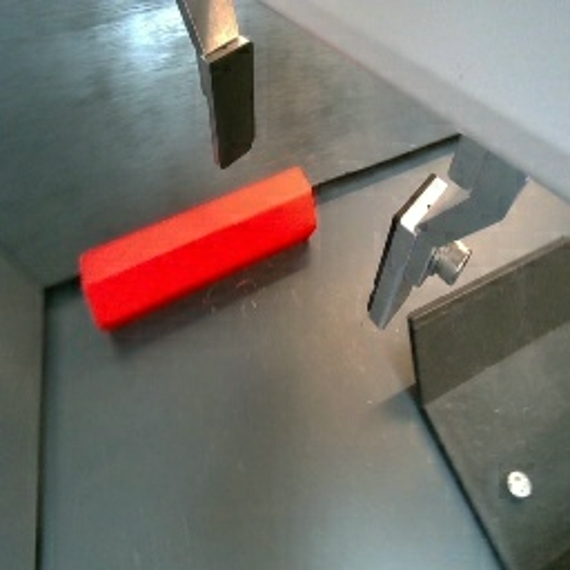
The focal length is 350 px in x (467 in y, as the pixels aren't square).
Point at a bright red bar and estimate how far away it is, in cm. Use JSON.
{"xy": [132, 277], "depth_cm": 20.9}
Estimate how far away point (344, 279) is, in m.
0.247
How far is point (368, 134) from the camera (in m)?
0.288
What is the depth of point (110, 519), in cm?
17.5
